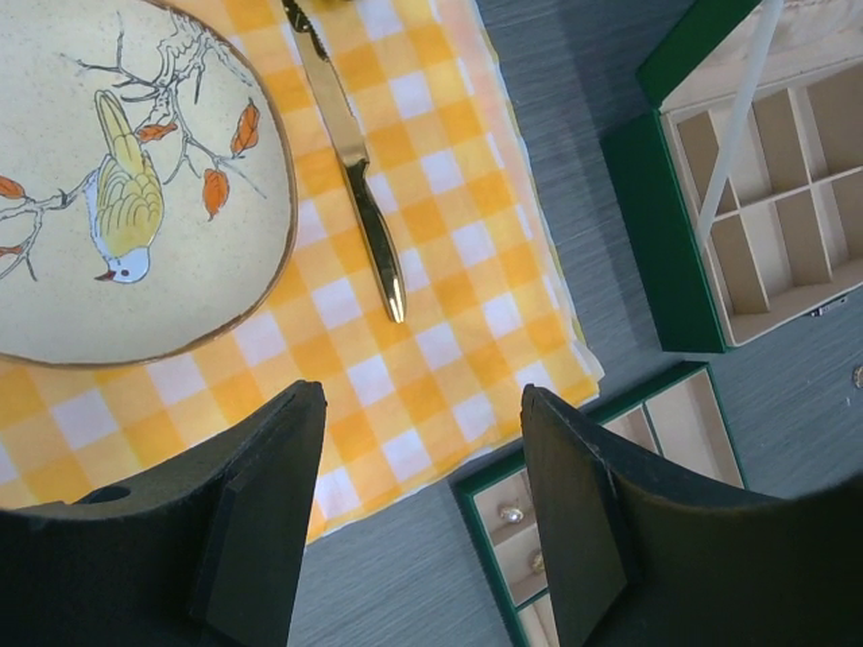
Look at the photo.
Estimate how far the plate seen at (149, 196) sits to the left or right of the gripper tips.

Left 0.151 m

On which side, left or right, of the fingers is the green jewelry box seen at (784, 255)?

Right

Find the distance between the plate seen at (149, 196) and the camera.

Around 0.288 m

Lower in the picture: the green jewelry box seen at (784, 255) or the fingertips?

The fingertips

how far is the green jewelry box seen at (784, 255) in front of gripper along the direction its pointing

Around 0.249 m

